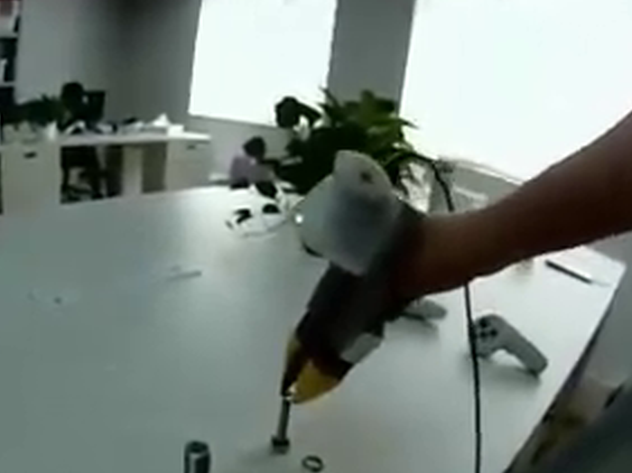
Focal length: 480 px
Query: Not the pixel distance, the real one: how far is the surface at (361,205) from the surface at (21,158)?
Result: The distance is about 3.11 metres.
Query: How much more remote from the camera is the surface at (211,160) than the surface at (21,158)?
Result: The surface at (211,160) sits 1.14 metres further back.
Query: Estimate the distance between the camera and the surface at (391,348).
Result: Approximately 0.65 metres.
